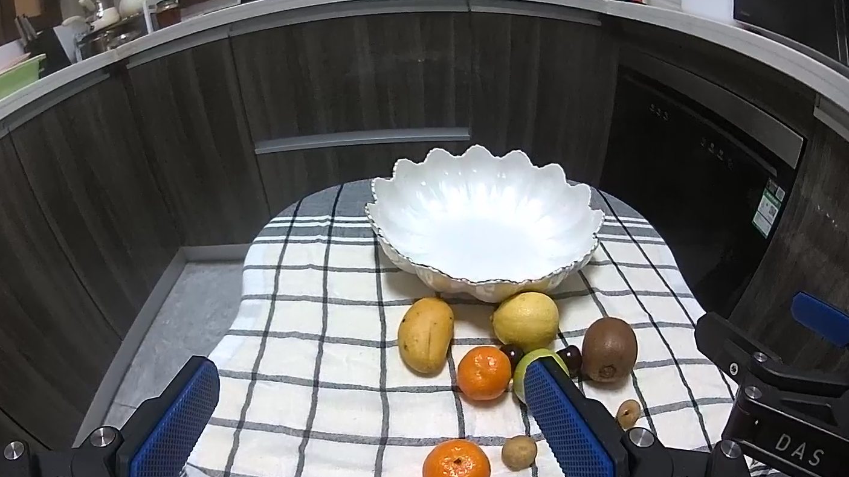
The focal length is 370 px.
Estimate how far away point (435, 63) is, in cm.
80.3
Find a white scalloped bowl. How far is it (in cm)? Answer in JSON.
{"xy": [481, 229], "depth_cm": 46.9}
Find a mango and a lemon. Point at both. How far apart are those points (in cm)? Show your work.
Mango: pixel (425, 335), depth: about 31.6 cm
Lemon: pixel (526, 320), depth: about 29.8 cm
Difference across the image: about 8.8 cm
Depth difference = 31.6 - 29.8 = 1.8 cm
Distance = sqrt(difference across the image^2 + depth difference^2) = sqrt(8.8^2 + 1.8^2) = 9.0 cm
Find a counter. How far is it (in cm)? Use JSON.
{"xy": [315, 0], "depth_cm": 69.6}
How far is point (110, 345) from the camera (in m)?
0.812
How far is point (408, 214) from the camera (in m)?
0.480
